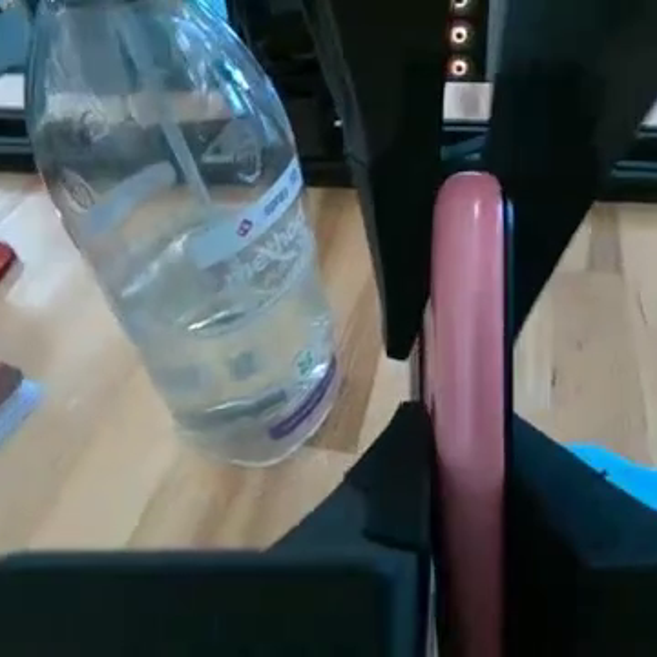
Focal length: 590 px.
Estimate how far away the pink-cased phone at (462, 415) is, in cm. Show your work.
Actual size ≈ 1.0 cm
Opposite edges: (431, 415), (504, 415)
Size in pixels = 504 - 431 = 73 px
Depth = focal length × actual size / size in pixels = 590 × 1.0 / 73 = 8.1 cm
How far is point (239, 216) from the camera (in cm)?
19.2
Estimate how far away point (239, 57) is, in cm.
17.9
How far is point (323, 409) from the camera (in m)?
0.277
